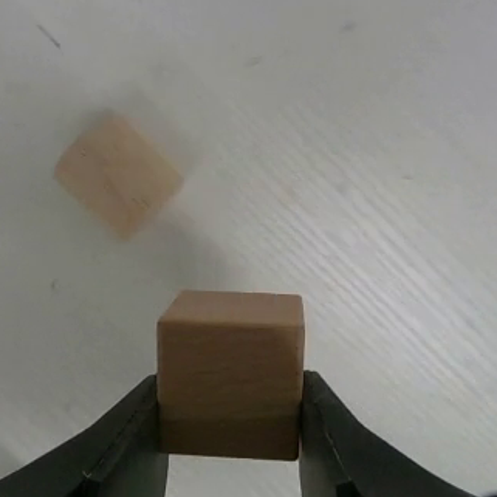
Input: If the small pale block seen at 113,171 were knocked directly away from the tan wooden cube seen at 229,380, would it slide toward the right or left edge of the picture?
Output: left
Input: If the tan wooden cube seen at 229,380 were pushed sideways until it fit snugly against the small pale block seen at 113,171, which way would it travel in the photo, right or left?
Output: left
Input: If a horizontal line swept up the image from its bottom edge, which would it touch first, the tan wooden cube seen at 229,380 or the small pale block seen at 113,171?
Output: the tan wooden cube
Input: Scanning this photo from bottom to top, which do you reach first, the small pale block seen at 113,171 or the tan wooden cube seen at 229,380?
Output: the tan wooden cube
